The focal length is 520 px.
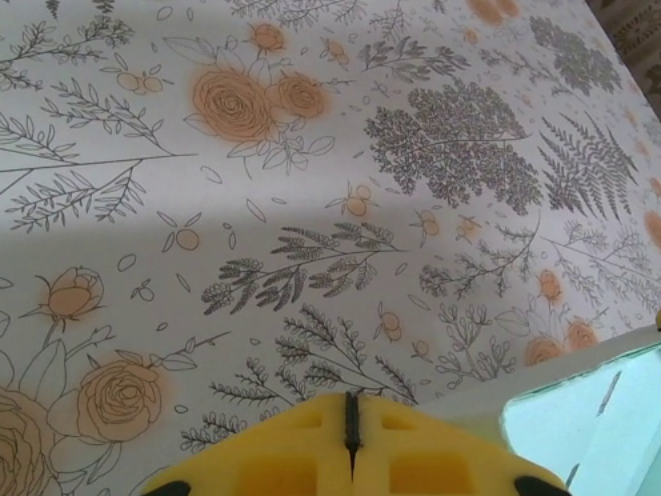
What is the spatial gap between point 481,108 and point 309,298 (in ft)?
0.700

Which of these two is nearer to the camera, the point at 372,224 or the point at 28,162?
the point at 28,162

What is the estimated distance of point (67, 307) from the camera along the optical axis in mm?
178

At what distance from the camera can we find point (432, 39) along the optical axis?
1.198ft

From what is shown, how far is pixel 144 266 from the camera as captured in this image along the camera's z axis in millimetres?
197

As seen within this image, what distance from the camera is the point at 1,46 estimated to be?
8.01 inches

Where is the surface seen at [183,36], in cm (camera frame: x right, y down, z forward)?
(-7.2, -10.3, 25.1)

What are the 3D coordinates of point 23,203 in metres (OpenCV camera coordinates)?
(-0.109, -0.016, 0.184)

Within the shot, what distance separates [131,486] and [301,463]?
4.80 inches

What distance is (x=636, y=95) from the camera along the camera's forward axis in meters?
0.520

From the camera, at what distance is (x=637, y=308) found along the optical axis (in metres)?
0.354

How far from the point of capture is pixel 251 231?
0.742 ft

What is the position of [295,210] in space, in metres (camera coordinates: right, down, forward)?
(-0.016, -0.018, 0.243)

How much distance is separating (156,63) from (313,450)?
215mm

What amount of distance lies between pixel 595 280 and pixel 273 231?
23.2 centimetres

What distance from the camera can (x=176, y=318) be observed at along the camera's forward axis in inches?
7.68

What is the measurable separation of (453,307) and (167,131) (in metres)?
0.163

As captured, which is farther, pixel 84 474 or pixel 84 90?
pixel 84 90

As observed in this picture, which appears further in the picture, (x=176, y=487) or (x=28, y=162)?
(x=28, y=162)

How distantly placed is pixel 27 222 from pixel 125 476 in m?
0.093

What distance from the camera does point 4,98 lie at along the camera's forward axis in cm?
19.6

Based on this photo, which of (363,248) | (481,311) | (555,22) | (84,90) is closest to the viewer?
(84,90)

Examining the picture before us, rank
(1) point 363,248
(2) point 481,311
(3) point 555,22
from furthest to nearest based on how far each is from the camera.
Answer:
(3) point 555,22, (2) point 481,311, (1) point 363,248
